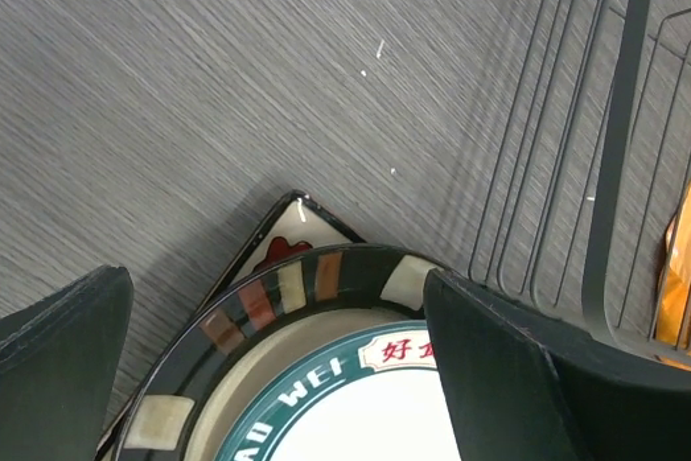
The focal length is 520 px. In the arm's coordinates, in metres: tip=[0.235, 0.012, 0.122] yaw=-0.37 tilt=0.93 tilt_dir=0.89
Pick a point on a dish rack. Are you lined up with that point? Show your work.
Dish rack: at (564, 252)
Spot straight below the gripper: (192, 252)
Offset right in the image ≈ 0.247 m
Offset up in the image ≈ -0.008 m
Image right, in the arm's axes = (cos(yaw), sin(yaw)) = (cos(-0.37), sin(-0.37)) = (0.932, -0.362)
Image up, in the arm's axes = (-sin(yaw), cos(yaw)) = (0.362, 0.932)
Move = offset right × image right + offset up × image up = 0.247 × (0.932, -0.362) + (-0.008) × (0.362, 0.932) = (0.227, -0.097) m
Goal = tip + move = (0.235, 0.012) + (0.227, -0.097) = (0.462, -0.085) m
Length of the move = √(0.227² + (-0.097)²) = 0.247 m
Lined up (within 0.02 m)? 0.247 ≥ 0.02, so no
